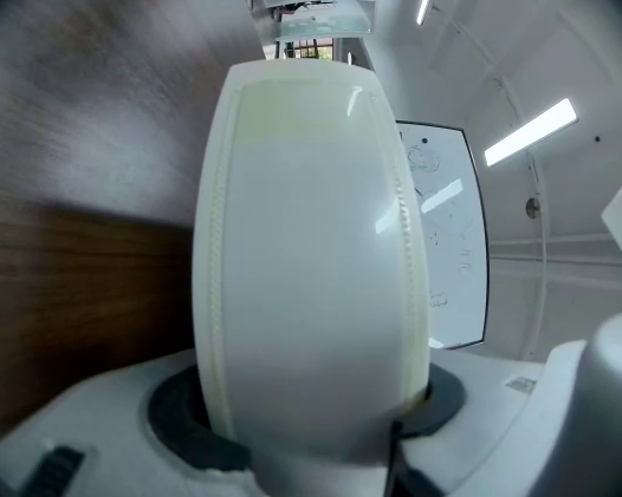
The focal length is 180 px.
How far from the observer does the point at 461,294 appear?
73.0cm

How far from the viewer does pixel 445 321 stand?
0.73 metres

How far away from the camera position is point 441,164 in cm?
77.7

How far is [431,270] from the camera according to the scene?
758mm

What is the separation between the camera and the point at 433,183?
0.78 metres

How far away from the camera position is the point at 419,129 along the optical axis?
796mm

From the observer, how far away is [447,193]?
767 mm

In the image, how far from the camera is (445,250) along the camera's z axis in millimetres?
754

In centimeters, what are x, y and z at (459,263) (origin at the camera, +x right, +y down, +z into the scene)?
(73.3, 7.2, 74.2)

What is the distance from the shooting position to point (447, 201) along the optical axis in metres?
0.77
